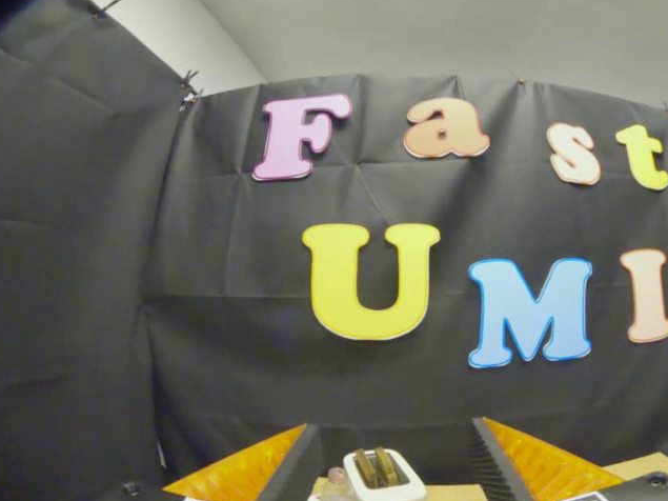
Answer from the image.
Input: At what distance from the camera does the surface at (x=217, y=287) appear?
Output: about 0.690 meters
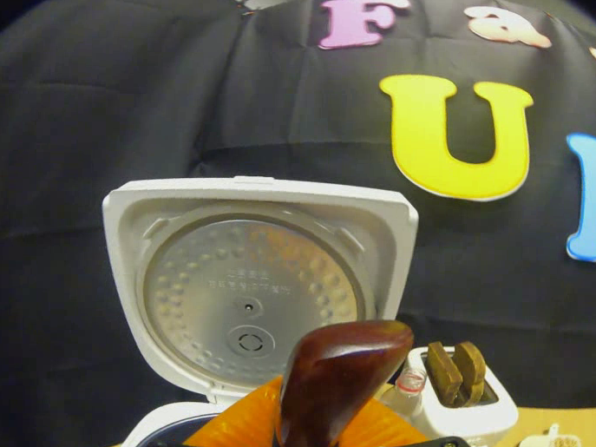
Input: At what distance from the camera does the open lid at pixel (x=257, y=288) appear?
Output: about 0.178 meters
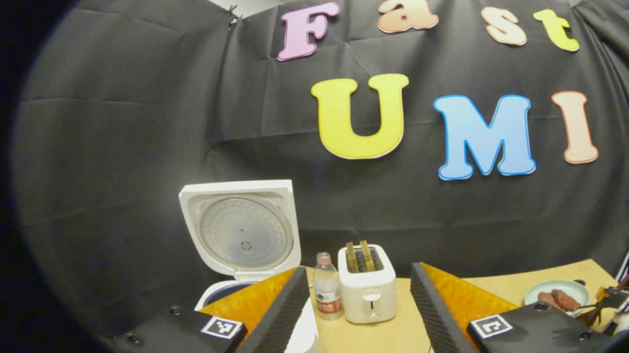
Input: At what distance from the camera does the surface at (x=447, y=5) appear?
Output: about 0.591 meters
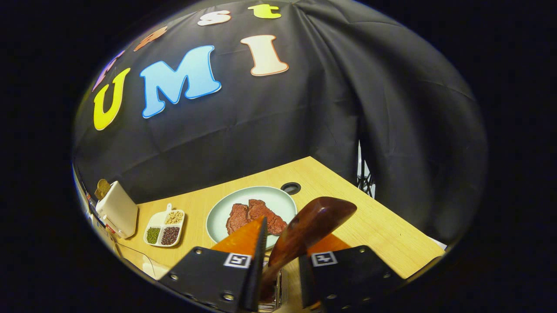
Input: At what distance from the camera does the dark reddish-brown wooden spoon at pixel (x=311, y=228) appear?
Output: about 0.068 meters
